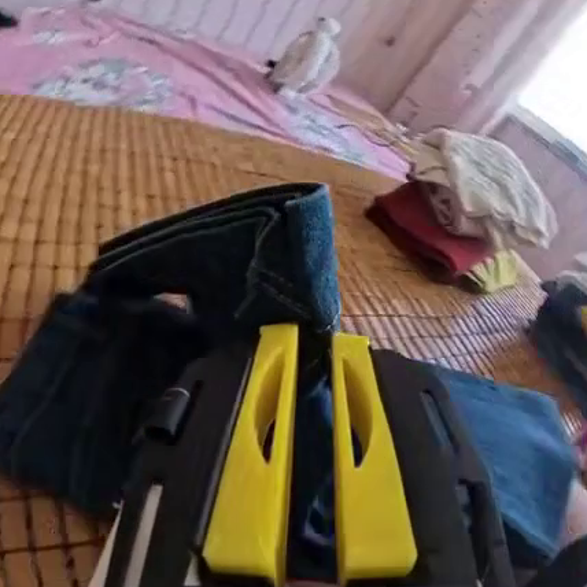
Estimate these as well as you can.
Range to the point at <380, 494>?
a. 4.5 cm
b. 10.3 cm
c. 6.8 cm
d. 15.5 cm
c.
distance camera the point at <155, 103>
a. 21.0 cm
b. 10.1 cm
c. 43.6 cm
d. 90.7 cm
d.
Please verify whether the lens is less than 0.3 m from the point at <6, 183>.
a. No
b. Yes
a.
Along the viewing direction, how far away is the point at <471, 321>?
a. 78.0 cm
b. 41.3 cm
a.
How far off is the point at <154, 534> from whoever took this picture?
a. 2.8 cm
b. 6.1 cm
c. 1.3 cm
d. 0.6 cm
b.
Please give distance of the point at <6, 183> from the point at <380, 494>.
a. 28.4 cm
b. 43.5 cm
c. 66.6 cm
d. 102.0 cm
c.
